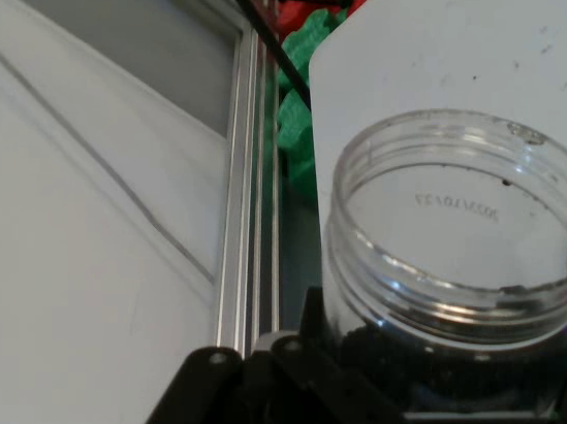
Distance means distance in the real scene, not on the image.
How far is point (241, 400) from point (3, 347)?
0.512 meters

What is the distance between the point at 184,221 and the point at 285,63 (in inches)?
9.81

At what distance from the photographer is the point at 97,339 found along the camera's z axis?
0.645 meters

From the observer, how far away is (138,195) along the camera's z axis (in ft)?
2.593

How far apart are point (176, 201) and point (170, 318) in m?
0.175

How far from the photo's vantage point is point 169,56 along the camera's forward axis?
994mm

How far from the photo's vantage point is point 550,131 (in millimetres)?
464

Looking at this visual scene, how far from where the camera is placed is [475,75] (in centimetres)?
56.0

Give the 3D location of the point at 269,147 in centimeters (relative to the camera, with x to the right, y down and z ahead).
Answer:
(-2.1, -9.5, 91.1)

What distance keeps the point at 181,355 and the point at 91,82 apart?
15.17 inches

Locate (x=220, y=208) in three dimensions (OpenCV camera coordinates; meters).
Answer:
(-0.089, -0.004, 0.880)

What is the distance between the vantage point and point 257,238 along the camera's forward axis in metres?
0.771

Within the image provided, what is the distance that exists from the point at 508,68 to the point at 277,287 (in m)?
0.364

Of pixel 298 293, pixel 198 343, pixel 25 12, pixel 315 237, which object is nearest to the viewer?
pixel 198 343

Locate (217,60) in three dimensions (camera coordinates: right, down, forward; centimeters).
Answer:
(-11.4, -26.4, 108.6)

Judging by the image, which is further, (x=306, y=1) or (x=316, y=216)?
(x=316, y=216)

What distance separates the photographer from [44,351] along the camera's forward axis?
1.972 ft

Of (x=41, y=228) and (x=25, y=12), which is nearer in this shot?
(x=41, y=228)

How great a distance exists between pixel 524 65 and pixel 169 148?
51.3 centimetres

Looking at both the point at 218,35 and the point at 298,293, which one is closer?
the point at 298,293

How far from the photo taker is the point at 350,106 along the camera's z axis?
27.49 inches

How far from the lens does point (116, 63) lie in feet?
2.927

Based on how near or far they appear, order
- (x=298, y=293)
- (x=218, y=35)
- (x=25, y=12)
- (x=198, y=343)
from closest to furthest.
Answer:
(x=198, y=343) → (x=25, y=12) → (x=298, y=293) → (x=218, y=35)
